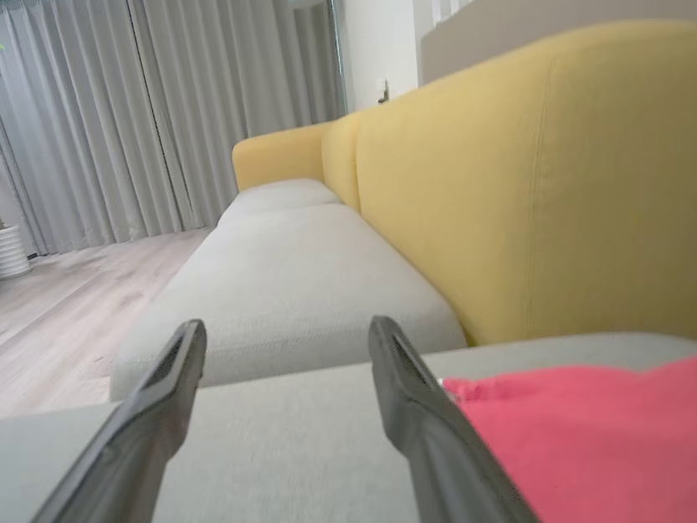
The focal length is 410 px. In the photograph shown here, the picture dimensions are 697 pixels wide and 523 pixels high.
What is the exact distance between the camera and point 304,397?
1.225 feet

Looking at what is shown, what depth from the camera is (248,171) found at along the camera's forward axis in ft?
9.552

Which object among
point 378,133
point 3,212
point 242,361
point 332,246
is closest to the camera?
point 242,361

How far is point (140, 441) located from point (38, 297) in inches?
107.45

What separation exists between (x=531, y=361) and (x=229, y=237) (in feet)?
3.151

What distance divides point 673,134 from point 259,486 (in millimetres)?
564

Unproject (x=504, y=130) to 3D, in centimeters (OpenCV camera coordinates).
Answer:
(19.2, -16.3, 56.7)

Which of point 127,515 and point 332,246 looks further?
point 332,246

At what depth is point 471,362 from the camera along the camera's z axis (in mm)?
430

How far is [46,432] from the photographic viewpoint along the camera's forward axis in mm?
354

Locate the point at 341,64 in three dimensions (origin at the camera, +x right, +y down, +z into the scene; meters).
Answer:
(-0.064, -1.521, 3.363)

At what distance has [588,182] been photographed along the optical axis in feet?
1.705

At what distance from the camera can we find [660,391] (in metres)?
0.226

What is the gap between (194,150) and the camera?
11.351ft

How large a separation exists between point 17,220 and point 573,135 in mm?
4101

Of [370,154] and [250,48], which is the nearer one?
[370,154]

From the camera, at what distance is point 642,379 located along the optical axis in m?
0.240
